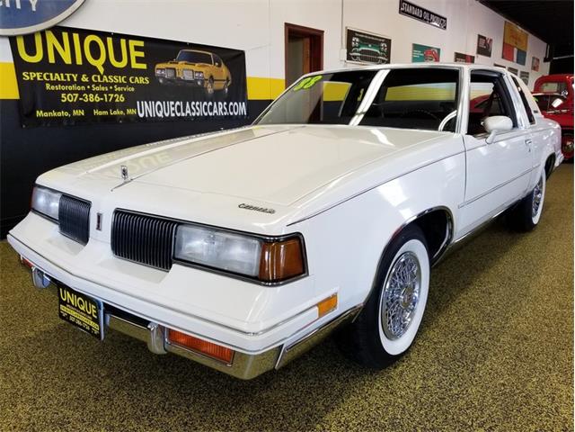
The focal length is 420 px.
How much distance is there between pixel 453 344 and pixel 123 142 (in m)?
3.98

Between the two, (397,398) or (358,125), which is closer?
(397,398)

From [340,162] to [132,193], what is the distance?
798 mm

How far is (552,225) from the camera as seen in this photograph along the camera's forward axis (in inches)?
165

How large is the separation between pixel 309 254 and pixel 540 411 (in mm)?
1177

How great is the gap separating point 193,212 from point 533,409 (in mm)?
1512

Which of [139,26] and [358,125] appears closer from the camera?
[358,125]

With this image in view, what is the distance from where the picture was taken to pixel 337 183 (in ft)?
4.72

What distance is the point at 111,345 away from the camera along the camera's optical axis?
2115 millimetres

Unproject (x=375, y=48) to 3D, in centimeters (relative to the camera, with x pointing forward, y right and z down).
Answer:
(827, 172, -329)

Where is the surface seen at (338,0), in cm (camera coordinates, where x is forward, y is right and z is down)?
(720, 87, -368)

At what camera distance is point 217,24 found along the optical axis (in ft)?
17.8

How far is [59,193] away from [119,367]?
2.73 ft

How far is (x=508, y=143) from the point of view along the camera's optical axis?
273 centimetres

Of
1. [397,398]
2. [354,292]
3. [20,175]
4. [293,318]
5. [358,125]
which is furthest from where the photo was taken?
[20,175]

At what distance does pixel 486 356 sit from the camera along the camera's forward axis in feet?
6.55

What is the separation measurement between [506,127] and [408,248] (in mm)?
1127

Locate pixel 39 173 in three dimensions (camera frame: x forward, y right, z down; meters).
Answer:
(4.12, -2.42, -0.42)

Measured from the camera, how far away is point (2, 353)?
206cm

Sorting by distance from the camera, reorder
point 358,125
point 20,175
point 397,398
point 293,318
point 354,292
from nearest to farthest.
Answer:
point 293,318 < point 354,292 < point 397,398 < point 358,125 < point 20,175

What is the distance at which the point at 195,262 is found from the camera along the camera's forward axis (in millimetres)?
1341

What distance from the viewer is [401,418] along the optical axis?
1.62 m

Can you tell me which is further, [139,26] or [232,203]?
[139,26]
